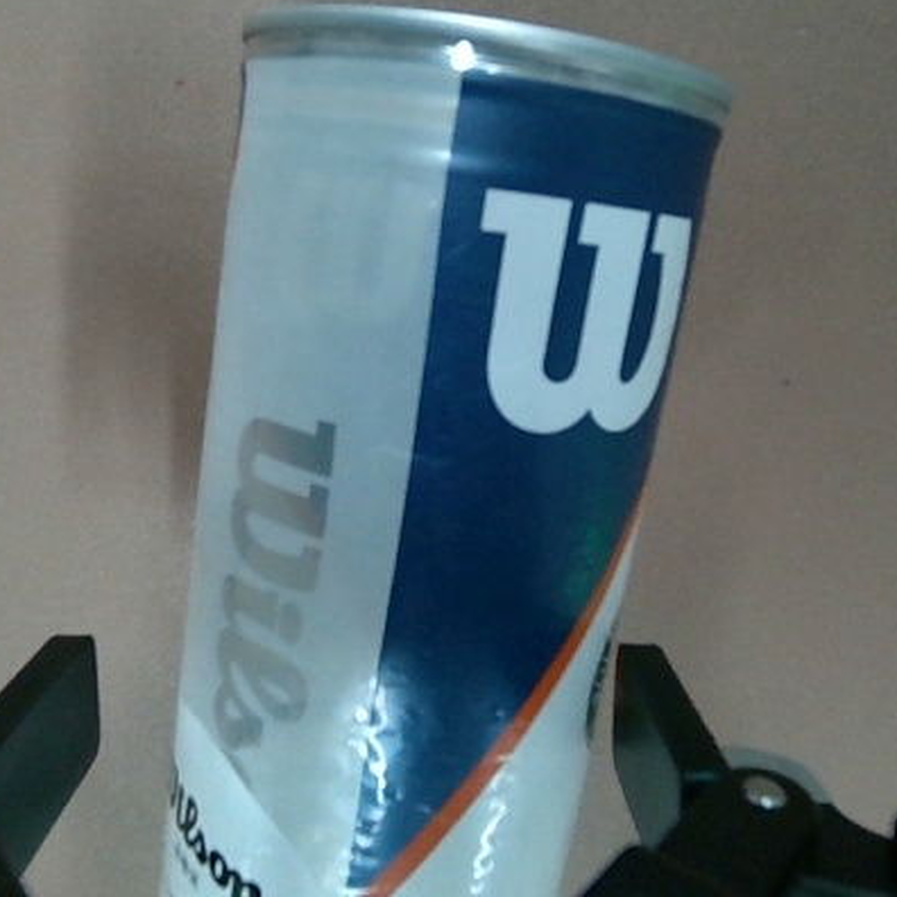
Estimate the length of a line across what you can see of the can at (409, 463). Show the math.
Actual size ≈ 6.5 cm
Endpoints: (206, 443), (641, 487)
Apparent size = √((641 - 206)² + (487 - 443)²) = 437 px
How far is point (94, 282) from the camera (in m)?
0.184
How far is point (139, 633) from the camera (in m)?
0.199
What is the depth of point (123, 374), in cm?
18.7
